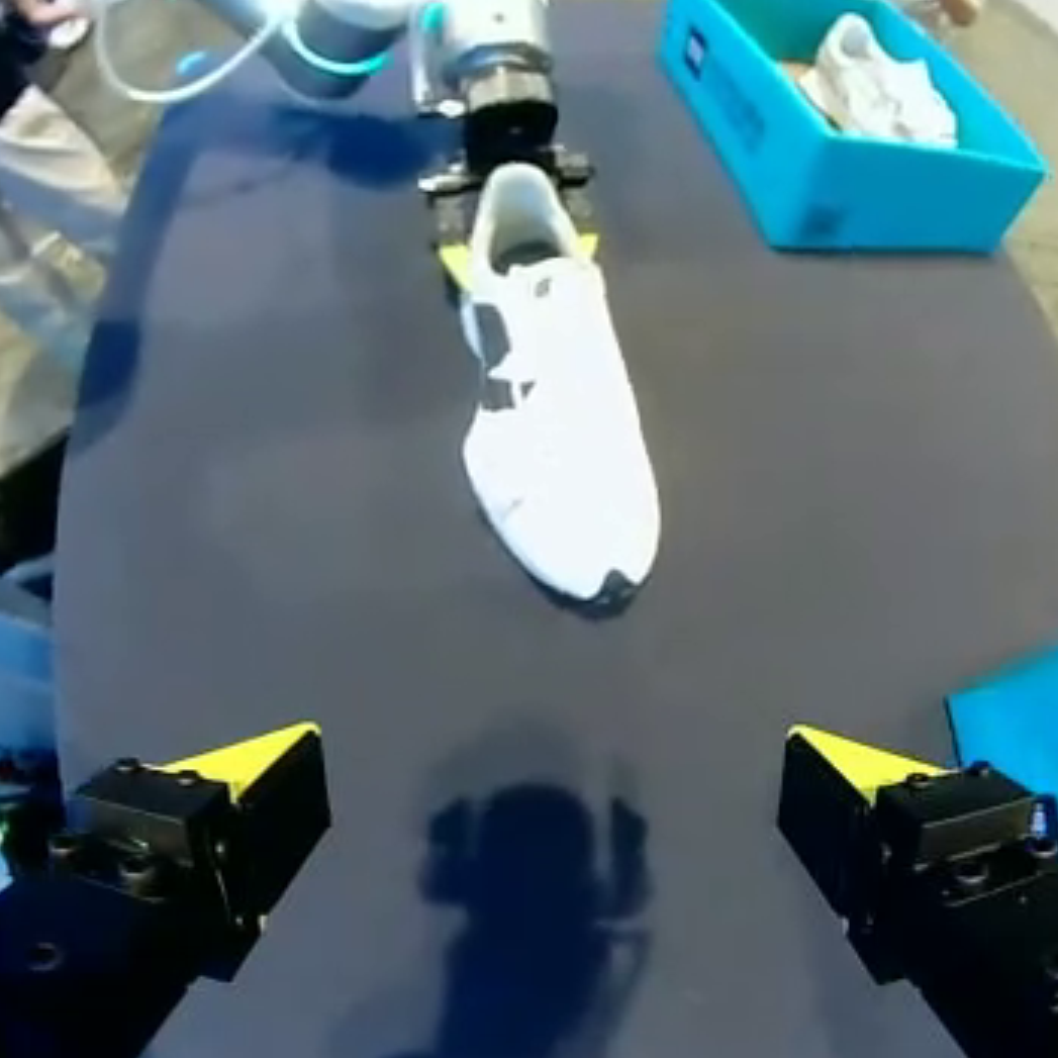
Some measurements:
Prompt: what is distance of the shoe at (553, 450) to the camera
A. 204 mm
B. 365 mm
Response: B

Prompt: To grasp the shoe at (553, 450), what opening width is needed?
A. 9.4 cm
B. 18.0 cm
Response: A

